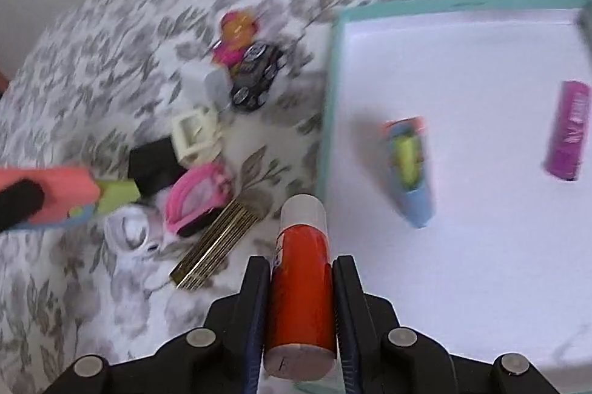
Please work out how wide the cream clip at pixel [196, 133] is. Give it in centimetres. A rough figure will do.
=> About 4 cm
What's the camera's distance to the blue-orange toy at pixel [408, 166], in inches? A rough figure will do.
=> About 7 in
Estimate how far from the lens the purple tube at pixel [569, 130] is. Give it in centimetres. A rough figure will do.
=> About 20 cm
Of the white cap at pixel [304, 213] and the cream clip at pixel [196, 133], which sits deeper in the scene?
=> The cream clip
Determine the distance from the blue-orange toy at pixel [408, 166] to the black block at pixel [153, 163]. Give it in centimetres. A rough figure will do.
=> About 22 cm
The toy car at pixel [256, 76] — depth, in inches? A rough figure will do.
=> About 13 in
